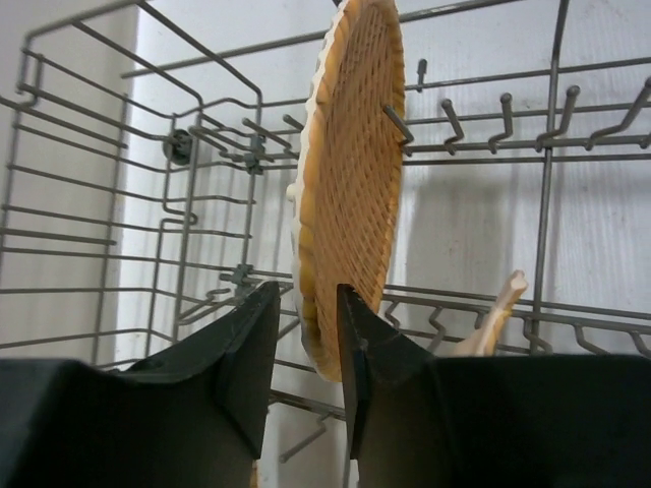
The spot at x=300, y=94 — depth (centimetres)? 37.1 centimetres
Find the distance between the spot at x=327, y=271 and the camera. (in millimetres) 161 millimetres
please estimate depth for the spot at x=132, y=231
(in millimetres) 429 millimetres
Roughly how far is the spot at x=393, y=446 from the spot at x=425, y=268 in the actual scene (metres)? 0.245 metres
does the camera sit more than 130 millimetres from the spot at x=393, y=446 no
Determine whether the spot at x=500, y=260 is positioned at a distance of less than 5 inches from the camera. no
